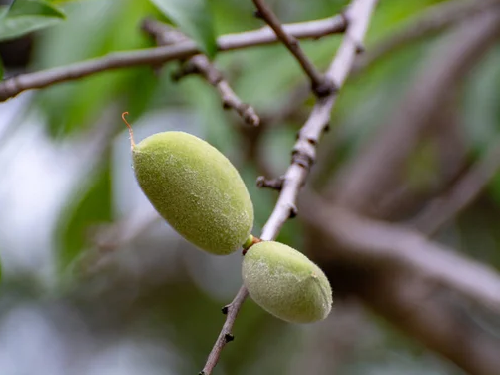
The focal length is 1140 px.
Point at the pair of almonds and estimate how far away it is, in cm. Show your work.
Position in the image: (227, 221)
Edge pixels: (129, 126), (322, 317)
Apparent span = sqrt((322 - 129)^2 + (317 - 126)^2) = 272 px
Physical span: about 5.2 cm
Depth = focal length * physical span / apparent span = 1140 * 5.2 / 272 = 21.8 cm
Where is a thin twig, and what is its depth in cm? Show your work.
Position in the image: (202, 70)
Edge pixels: (146, 19), (258, 123)
Apparent span = sqrt((258 - 146)^2 + (123 - 19)^2) = 153 px
Physical span: about 4.1 cm
Depth = focal length * physical span / apparent span = 1140 * 4.1 / 153 = 30.5 cm
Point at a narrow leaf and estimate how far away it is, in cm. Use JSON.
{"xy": [18, 19], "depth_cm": 27.9}
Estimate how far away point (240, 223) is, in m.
0.221
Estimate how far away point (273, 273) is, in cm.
21.2
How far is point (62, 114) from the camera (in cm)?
41.2
